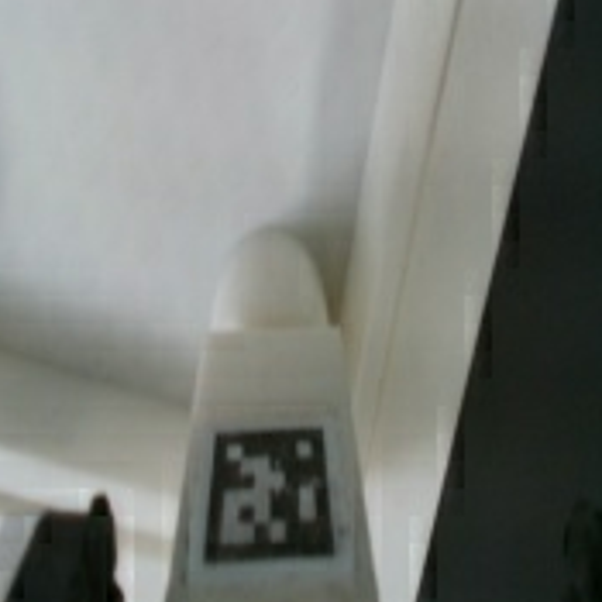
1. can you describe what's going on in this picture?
a pale piece with a rounded tip and a black and white square marker points into the corner of a white surface with raised edges. there's a dark area along the right side, and some black parts poke in at the bottom corners. the whole picture is a bit blurry.
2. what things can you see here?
a white surface with raised edges, a pale round-tipped piece with a square marker on it, a dark area and some black parts at the bottom.
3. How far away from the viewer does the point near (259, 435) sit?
roughly 0.101 m
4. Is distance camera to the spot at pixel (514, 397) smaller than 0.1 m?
no
